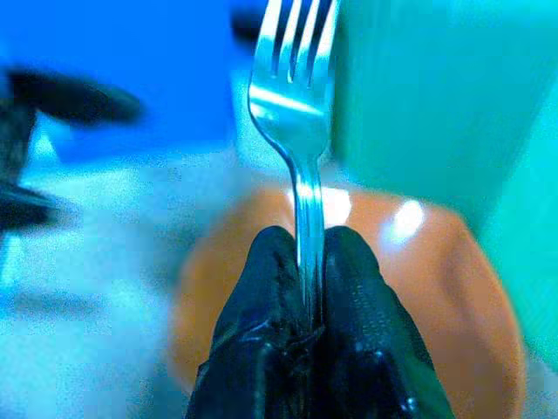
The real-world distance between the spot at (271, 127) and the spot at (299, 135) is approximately 8 millimeters.
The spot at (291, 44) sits 110 millimeters from the camera.
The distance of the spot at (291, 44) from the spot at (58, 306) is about 256 millimeters.
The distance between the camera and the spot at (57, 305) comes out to 260 millimeters.
